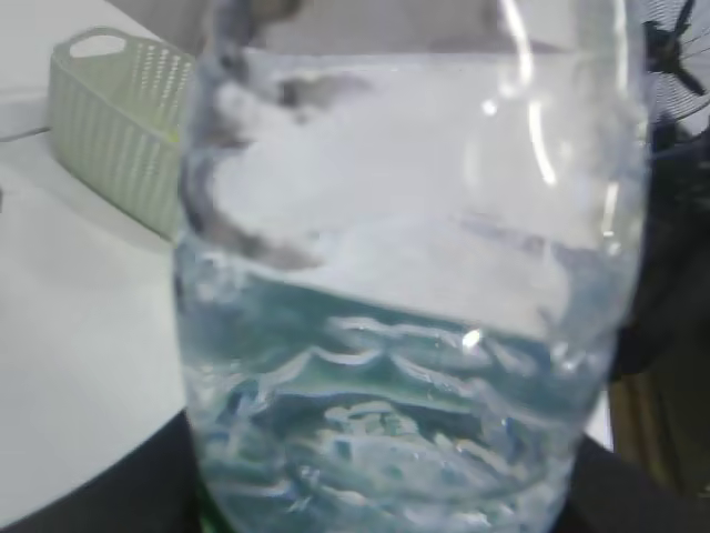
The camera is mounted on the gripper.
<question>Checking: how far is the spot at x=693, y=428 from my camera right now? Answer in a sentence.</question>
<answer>I'd say 168.1 centimetres.</answer>
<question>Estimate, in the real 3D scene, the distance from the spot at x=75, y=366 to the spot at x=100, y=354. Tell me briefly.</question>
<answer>Best guess: 1.7 centimetres.</answer>
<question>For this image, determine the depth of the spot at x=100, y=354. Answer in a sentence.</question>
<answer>It's roughly 34.9 centimetres from the lens.</answer>
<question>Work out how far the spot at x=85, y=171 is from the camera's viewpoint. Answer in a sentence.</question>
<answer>It's about 44.6 centimetres away.</answer>
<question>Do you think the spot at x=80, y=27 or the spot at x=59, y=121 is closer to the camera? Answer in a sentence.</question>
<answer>The spot at x=59, y=121 is nearer.</answer>
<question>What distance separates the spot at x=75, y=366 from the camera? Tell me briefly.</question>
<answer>Somewhere near 33.5 centimetres.</answer>
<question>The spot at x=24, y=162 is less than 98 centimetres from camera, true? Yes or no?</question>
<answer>yes</answer>
